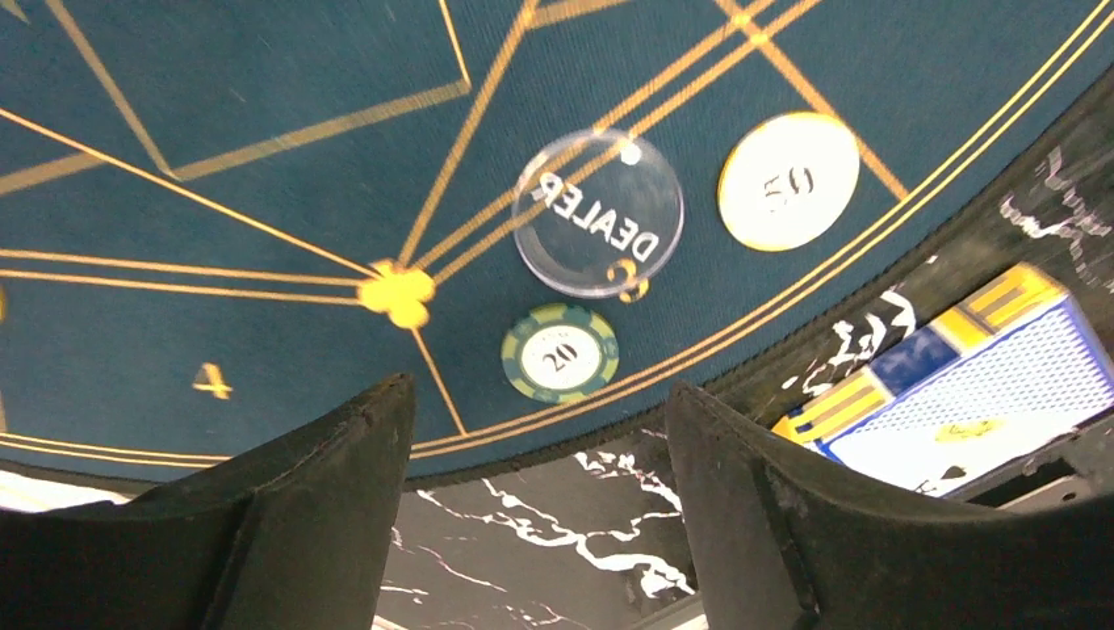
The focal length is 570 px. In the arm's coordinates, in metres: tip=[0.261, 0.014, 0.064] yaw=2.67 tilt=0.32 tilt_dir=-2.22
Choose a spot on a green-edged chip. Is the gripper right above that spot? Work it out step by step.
Green-edged chip: pixel (558, 344)
Spot straight below the gripper: (531, 304)
Gap right in the picture ~ 0.010 m
Gap up in the picture ~ -0.015 m
Picture right, in the arm's axes = (cos(yaw), sin(yaw)) = (cos(2.67), sin(2.67)) = (-0.891, 0.454)
Picture up, in the arm's axes = (-sin(yaw), cos(yaw)) = (-0.454, -0.891)
Move = gap right * picture right + gap up * picture up = 0.010 * (-0.891, 0.454) + (-0.015) * (-0.454, -0.891) = (-0.002, 0.018) m
Target = tip + move = (0.261, 0.014) + (-0.002, 0.018) = (0.259, 0.032) m
Distance to move = sqrt((-0.002)**2 + 0.018**2) = 0.018 m
Lined up (within 0.02 m)? 0.018 < 0.02, so yes
